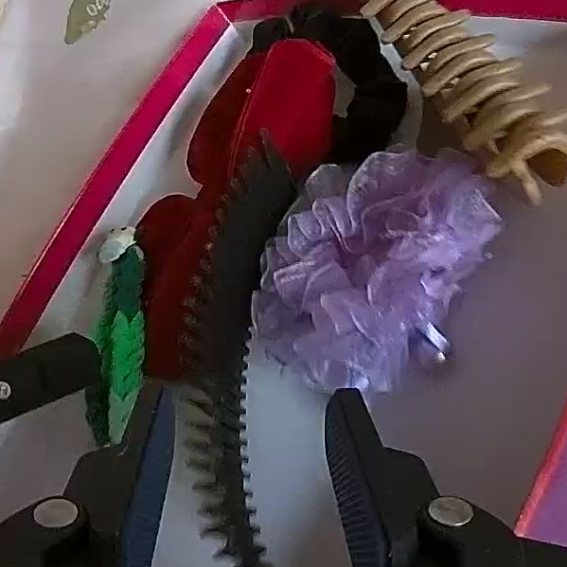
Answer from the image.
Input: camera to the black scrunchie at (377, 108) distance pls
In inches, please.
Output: Somewhere near 8.0 inches.
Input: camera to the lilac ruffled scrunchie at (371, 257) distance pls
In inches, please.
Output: Somewhere near 6.0 inches.
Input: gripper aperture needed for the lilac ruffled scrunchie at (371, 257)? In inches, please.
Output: My estimate is 2.9 inches.
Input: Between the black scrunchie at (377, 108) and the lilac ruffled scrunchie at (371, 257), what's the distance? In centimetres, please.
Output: It's about 7.5 centimetres.
